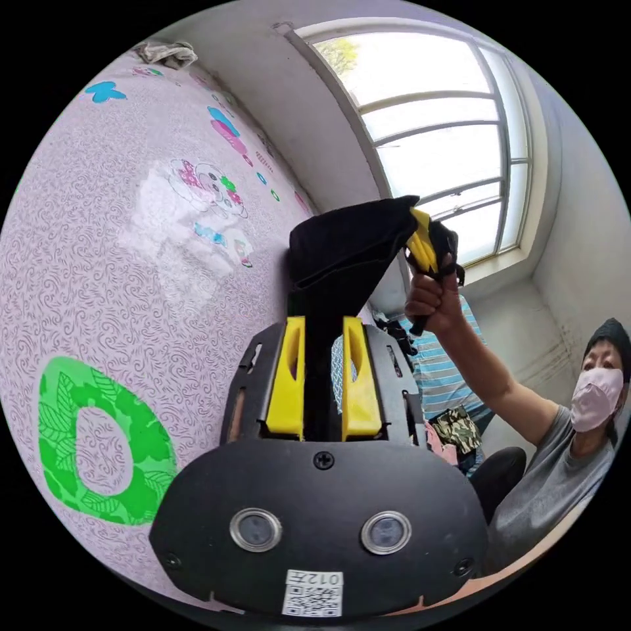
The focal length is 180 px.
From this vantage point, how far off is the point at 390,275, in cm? 168.3 cm
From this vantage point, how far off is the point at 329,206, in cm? 112.7 cm
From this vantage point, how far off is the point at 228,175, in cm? 29.0 cm
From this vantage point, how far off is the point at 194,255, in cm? 17.6 cm
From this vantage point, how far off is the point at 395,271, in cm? 166.2 cm
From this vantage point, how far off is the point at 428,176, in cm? 105.7 cm
